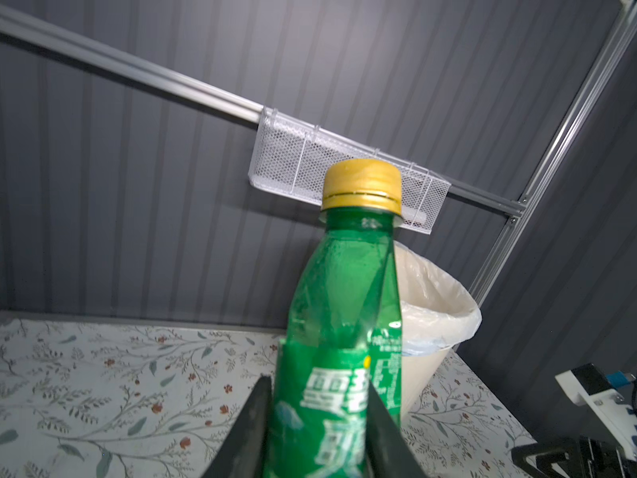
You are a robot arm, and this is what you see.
[INFO] pixel (465,114) depth from viewpoint: 63.4 cm
[INFO] Euclidean distance pixel (622,396) to pixel (562,139): 65.0 cm
[INFO] camera depth of pixel (622,396): 31.9 cm
